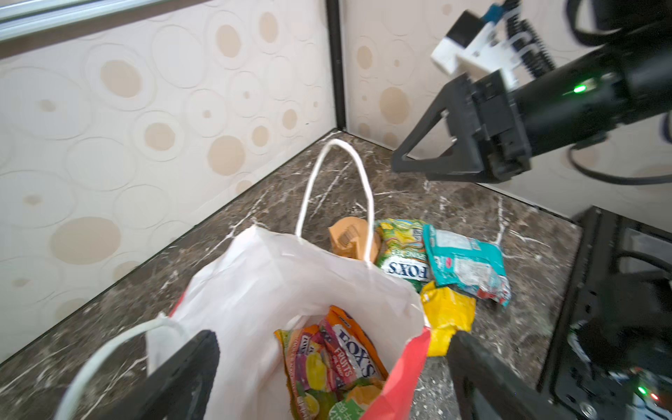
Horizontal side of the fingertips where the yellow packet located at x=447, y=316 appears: right
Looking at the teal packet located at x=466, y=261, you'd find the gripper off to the left in this shot.
